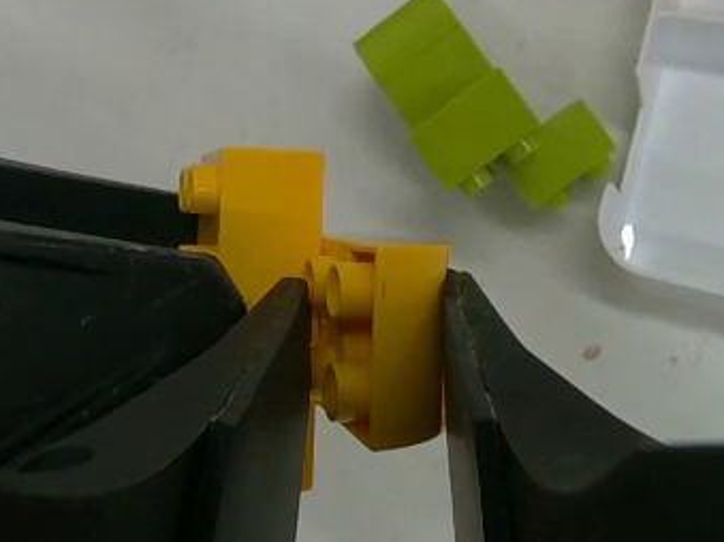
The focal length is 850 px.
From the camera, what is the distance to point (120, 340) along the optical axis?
13.1 centimetres

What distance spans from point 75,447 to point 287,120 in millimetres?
255

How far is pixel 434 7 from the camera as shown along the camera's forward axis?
0.828ft

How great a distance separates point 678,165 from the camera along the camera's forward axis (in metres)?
0.264

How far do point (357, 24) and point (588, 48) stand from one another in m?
0.090

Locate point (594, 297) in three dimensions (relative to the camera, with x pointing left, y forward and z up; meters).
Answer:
(-0.075, 0.269, -0.008)

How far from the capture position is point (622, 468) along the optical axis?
38 mm

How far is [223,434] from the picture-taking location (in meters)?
0.083

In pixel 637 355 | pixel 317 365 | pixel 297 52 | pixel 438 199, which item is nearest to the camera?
pixel 317 365

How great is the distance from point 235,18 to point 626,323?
197 mm

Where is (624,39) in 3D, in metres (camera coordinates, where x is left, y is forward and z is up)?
(-0.090, 0.279, 0.079)

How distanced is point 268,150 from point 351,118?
0.530 feet

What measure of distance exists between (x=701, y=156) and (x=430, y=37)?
0.312 feet

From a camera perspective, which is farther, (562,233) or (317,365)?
(562,233)

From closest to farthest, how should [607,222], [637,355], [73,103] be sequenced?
1. [607,222]
2. [637,355]
3. [73,103]

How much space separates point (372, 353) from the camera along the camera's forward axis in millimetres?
132

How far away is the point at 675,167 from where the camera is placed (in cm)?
26.4

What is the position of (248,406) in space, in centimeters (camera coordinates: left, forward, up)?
(1.2, 9.1, -1.4)

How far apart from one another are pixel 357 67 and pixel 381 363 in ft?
0.677

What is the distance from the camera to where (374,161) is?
30.7 cm

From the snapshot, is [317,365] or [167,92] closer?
[317,365]

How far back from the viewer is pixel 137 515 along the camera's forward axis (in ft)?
0.185
